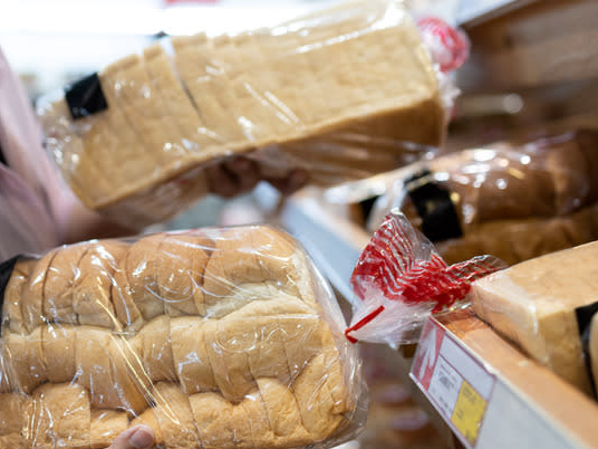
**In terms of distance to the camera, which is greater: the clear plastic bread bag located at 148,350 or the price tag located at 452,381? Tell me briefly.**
Looks like the clear plastic bread bag.

